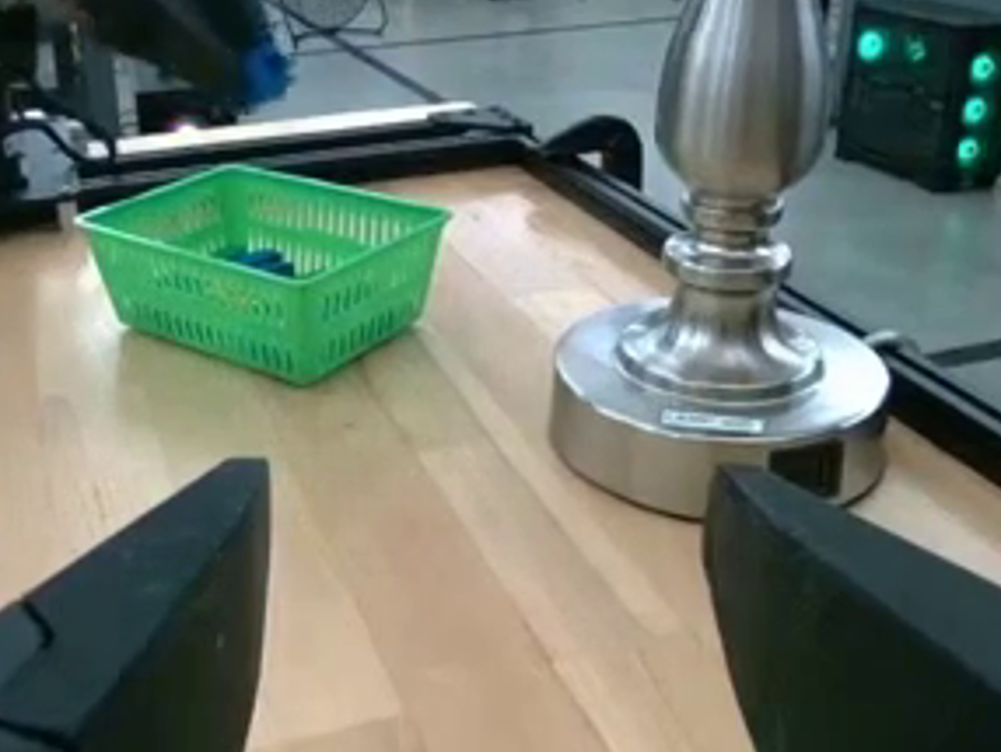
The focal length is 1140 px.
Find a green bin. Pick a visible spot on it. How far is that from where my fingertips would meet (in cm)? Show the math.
Where the fingertips would meet: pixel (507, 522), depth ≈ 10.9 cm
Green bin: pixel (295, 327), depth ≈ 48.2 cm
Forward = object depth - fingertip depth = 48.2 - 10.9 = 37.3 cm
Right of the fingertips ≈ -5.3 cm
Down from the fingertips ≈ -1.9 cm
Total distance = sqrt(forward^2 + right^2 + down^2) = sqrt(37.3^2 + (-5.3)^2 + (-1.9)^2) = 37.7 cm
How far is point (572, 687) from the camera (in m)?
0.33
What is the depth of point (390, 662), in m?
0.34
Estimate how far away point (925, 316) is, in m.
2.38
